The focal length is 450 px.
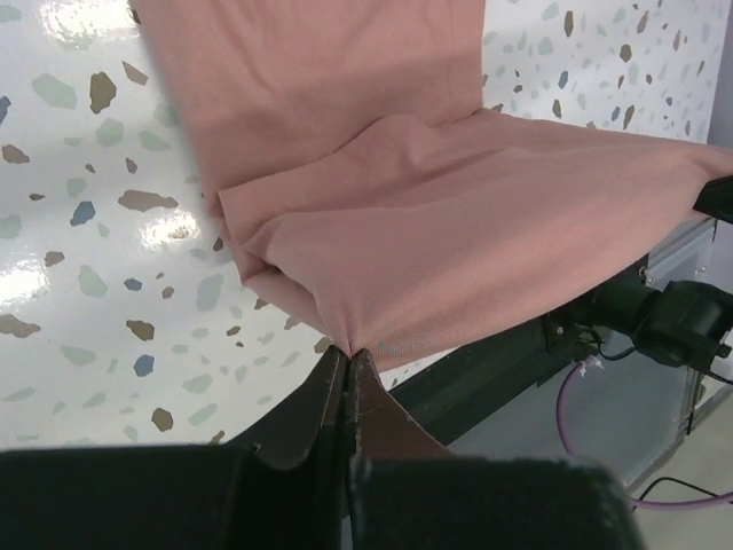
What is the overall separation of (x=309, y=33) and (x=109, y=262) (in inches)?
7.28

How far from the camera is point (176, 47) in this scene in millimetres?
242

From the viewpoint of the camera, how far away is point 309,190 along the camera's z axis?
11.33 inches

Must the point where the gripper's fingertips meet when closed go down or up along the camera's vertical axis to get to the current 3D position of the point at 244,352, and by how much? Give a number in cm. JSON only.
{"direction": "down", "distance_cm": 2.9}

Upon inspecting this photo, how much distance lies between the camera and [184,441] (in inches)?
12.74

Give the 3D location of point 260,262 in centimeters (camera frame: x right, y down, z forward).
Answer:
(-6.9, -1.0, 27.3)

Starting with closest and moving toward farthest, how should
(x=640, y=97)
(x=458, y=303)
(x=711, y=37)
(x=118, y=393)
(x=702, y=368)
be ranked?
1. (x=458, y=303)
2. (x=118, y=393)
3. (x=702, y=368)
4. (x=640, y=97)
5. (x=711, y=37)

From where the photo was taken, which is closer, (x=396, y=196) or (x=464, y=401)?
(x=396, y=196)

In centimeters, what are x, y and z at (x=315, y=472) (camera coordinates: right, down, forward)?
(-0.7, 2.3, 5.2)

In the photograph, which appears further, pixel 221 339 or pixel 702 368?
pixel 702 368

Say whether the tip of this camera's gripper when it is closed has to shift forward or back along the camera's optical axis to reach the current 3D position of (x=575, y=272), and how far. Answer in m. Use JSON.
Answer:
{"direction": "forward", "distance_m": 0.040}

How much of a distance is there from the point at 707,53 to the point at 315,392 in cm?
66.2

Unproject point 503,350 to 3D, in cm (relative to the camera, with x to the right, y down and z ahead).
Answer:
(14.3, 7.9, 49.4)

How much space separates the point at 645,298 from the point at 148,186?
50.0 centimetres

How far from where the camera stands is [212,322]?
0.306m

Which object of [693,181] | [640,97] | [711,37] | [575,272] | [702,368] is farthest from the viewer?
[711,37]

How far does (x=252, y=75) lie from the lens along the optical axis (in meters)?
0.267

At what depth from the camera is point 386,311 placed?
144 mm

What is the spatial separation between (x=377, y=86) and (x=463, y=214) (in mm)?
163

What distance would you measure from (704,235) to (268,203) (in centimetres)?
69.8

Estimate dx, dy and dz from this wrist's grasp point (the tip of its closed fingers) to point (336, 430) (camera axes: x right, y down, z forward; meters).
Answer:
(0.001, 0.003, -0.068)

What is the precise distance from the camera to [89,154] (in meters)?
0.237

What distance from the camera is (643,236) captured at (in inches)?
7.75

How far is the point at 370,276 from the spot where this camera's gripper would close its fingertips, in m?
0.027

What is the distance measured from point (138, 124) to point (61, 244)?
79mm

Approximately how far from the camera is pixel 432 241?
0.571ft

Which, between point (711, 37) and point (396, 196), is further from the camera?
point (711, 37)
